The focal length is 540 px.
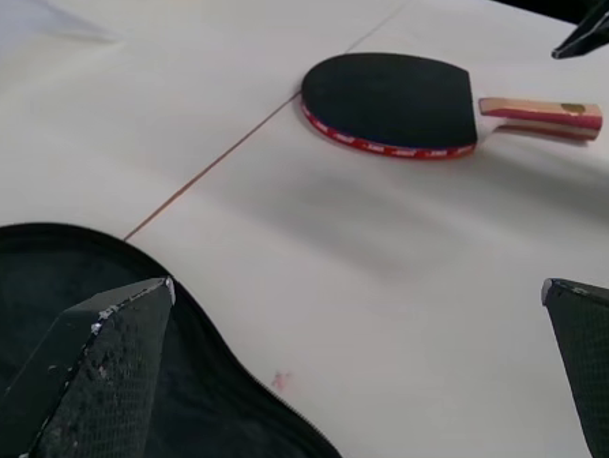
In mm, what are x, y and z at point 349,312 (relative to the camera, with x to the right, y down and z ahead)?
(24, 46, 293)

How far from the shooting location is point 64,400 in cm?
6.0

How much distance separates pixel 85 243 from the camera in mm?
307

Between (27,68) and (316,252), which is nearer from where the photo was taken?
(316,252)

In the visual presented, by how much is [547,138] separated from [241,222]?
0.891 feet

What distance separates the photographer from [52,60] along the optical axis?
1.521 feet

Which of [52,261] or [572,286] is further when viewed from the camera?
[52,261]

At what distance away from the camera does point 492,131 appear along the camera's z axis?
444 millimetres

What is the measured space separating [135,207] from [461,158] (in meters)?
0.241

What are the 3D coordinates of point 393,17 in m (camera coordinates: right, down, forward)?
(0.096, -0.231, 0.596)

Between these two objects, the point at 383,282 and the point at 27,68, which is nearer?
the point at 383,282

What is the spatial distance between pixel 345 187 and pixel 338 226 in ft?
0.137

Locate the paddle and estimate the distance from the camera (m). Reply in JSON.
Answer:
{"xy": [391, 101], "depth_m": 0.443}

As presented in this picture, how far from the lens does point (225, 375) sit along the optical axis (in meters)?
0.256

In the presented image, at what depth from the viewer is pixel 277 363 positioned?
0.269 metres

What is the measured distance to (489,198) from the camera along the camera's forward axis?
381 mm

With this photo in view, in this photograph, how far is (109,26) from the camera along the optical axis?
0.518 meters

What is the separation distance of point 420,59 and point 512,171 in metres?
0.155
